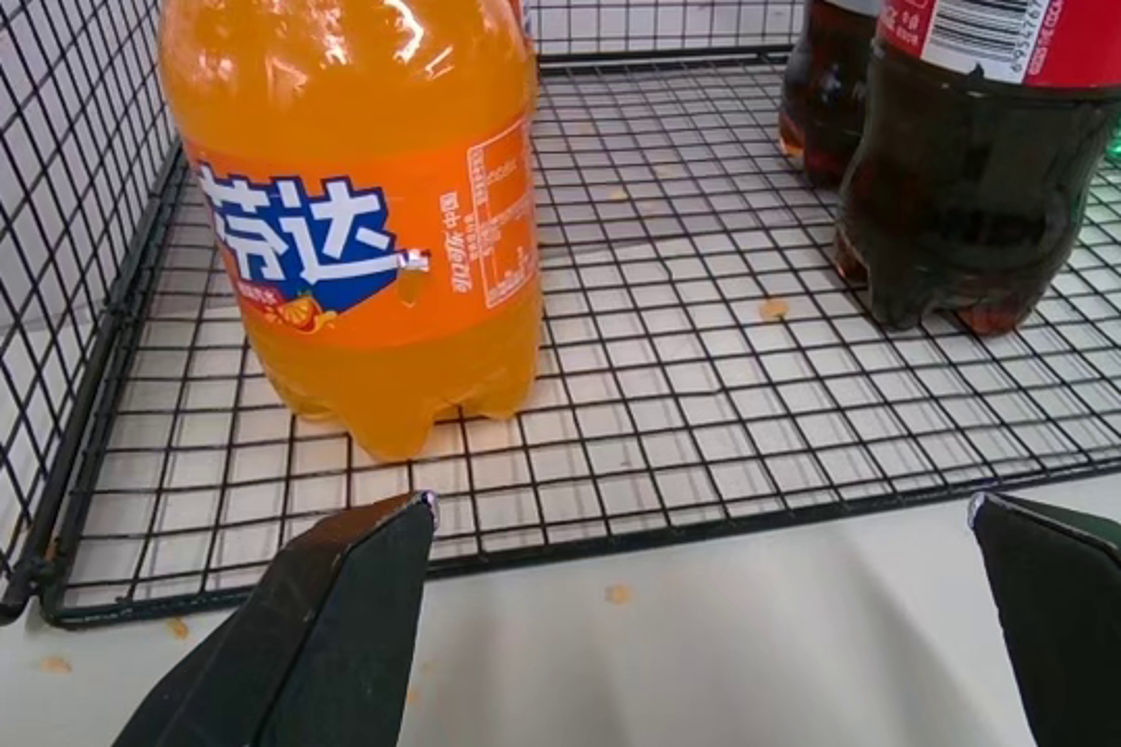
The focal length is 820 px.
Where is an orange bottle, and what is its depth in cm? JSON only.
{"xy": [351, 113], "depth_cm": 13.3}
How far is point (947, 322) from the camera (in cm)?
24.0
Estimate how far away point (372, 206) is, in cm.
14.1
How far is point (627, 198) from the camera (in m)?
0.285
